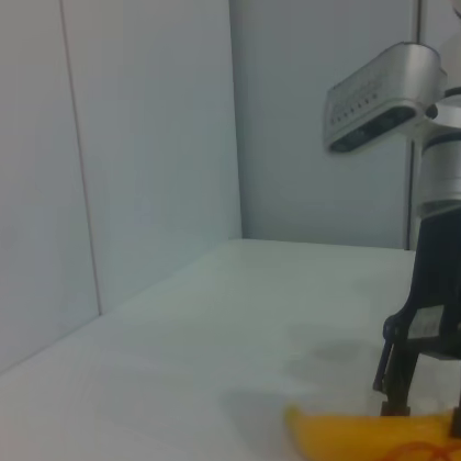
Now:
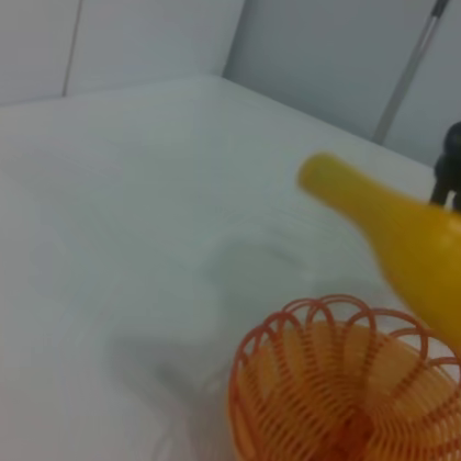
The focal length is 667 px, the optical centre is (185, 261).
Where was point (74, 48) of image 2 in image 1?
[96, 272]
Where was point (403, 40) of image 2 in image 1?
[393, 152]
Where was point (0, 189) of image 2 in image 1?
[59, 432]
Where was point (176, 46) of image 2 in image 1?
[189, 232]
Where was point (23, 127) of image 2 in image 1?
[70, 360]
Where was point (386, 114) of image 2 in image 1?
[406, 221]
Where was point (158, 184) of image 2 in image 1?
[206, 372]
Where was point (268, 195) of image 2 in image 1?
[315, 345]
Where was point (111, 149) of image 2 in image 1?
[154, 352]
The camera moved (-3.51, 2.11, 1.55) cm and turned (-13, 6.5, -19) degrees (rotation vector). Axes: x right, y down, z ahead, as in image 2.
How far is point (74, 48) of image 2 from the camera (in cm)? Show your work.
Same point in image 1: (96, 272)
Lens distortion: small
Corrected for the turn = (96, 272) rotated by (13, -6.5, 19) degrees = (42, 75)
Disparity in x = 42 - 74 = -32 px
Pixels from centre = 42 - 185 = -143 px
Depth = (focal length · move right - pixels from centre · move ahead) / disparity = (667 · (-3.51) - (-143) · 1.55) / (-32) = (-2341.17 - (-221.65)) / (-32) = -2119.52 / (-32) = 66.2 cm
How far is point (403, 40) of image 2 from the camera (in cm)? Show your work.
Same point in image 1: (393, 152)
Lens distortion: small
Corrected for the turn = (393, 152) rotated by (13, -6.5, 19) degrees = (372, 62)
Disparity in x = 372 - 403 = -31 px
Pixels from centre = 372 - 185 = 187 px
Depth = (focal length · move right - pixels from centre · move ahead) / disparity = (667 · (-3.51) - 187 · 1.55) / (-31) = (-2341.17 - 289.85) / (-31) = -2631.02 / (-31) = 84.9 cm
